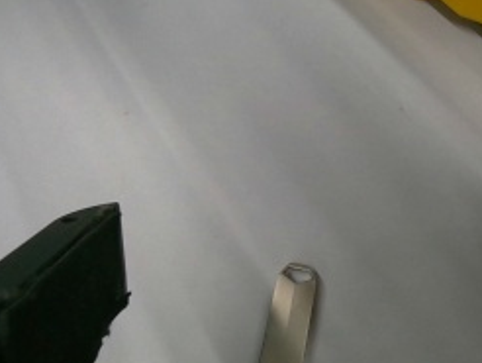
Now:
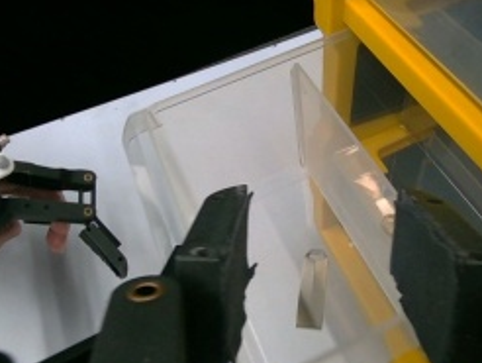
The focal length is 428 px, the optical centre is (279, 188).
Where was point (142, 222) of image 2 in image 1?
out of view
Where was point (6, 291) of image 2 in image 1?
out of view
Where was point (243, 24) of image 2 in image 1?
out of view
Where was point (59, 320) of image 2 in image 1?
out of view
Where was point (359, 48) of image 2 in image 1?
out of view
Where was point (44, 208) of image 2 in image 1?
out of view
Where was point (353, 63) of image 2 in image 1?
out of view
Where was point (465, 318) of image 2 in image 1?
on the gripper
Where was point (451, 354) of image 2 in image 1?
on the gripper
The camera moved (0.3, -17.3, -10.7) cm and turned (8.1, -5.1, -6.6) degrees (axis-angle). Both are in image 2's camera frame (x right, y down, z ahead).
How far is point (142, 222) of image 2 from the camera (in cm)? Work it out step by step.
In image 1: out of view, so can't triangulate
Depth by eye: about 37.4 cm
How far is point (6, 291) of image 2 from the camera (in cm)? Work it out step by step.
In image 1: out of view, so can't triangulate
Depth by eye: about 34.6 cm
